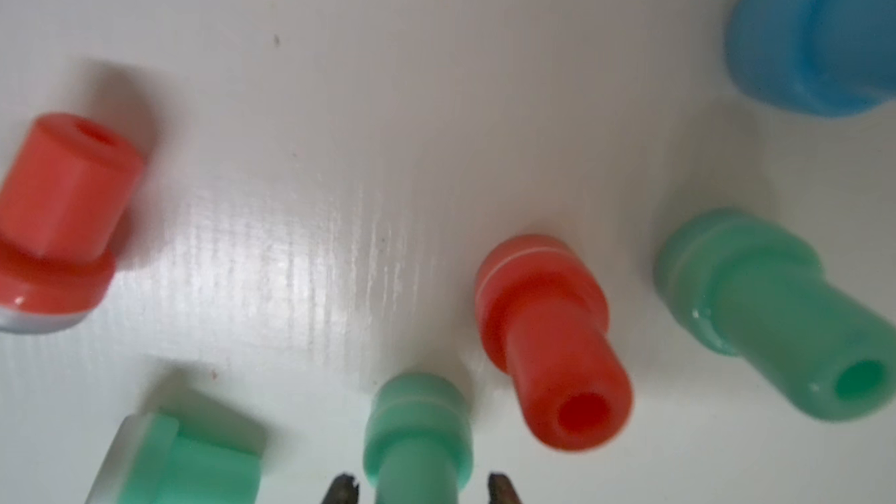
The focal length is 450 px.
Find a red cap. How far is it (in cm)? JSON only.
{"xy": [539, 297], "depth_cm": 8.3}
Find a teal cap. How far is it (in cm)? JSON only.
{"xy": [169, 480], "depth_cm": 10.4}
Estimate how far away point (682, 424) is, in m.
0.122
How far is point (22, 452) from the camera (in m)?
0.120
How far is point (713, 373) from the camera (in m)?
0.116
